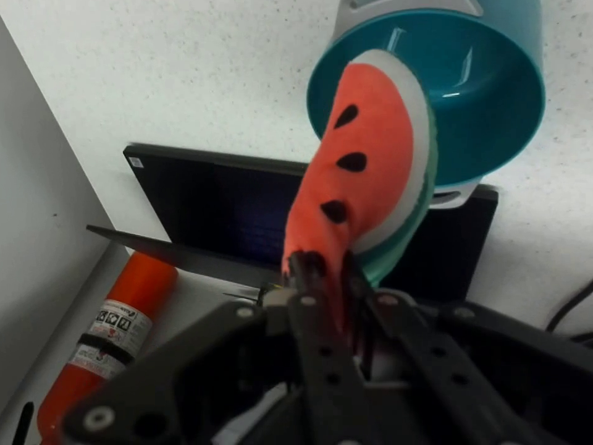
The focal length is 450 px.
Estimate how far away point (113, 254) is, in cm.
79.4
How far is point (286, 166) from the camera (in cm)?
41.3
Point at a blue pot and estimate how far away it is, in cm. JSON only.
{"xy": [490, 118], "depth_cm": 25.9}
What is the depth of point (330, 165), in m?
0.173
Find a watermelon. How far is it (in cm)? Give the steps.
Pixel: (374, 139)
Endpoints: (306, 170), (424, 214)
Apparent size = sqrt((424 - 306)^2 + (214 - 170)^2) = 126 px
True size ≈ 4.7 cm
Distance from the camera = focal length * true size / apparent size = 450 * 4.7 / 126 = 16.8 cm
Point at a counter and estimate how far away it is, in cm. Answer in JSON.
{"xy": [222, 86], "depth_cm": 37.9}
